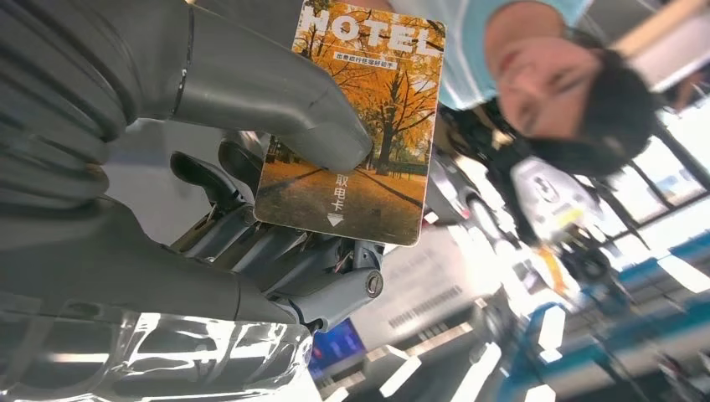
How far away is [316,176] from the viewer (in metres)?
0.125

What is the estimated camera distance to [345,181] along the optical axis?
0.409 ft
